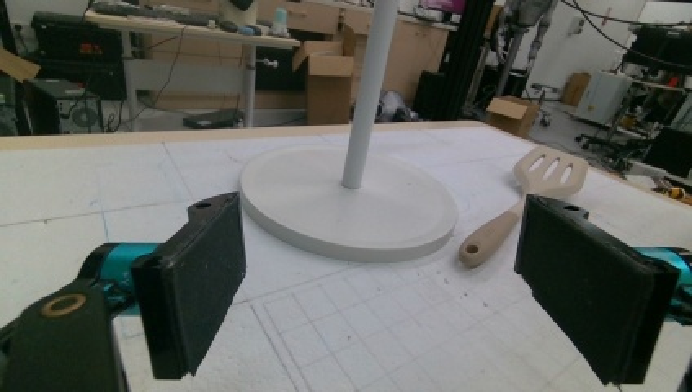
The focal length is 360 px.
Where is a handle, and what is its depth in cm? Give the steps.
Pixel: (483, 240)
Opposite edges: (480, 227), (498, 245)
Apparent size = sqrt((498 - 480)^2 + (245 - 227)^2) = 25 px
Actual size ≈ 2.1 cm
Depth = focal length * actual size / apparent size = 360 * 2.1 / 25 = 30.2 cm
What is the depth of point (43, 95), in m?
1.36
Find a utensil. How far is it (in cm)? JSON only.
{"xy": [549, 170], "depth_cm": 46.5}
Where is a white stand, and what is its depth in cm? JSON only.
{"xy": [381, 216], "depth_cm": 30.5}
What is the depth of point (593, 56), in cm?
415.8
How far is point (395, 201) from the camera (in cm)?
33.5
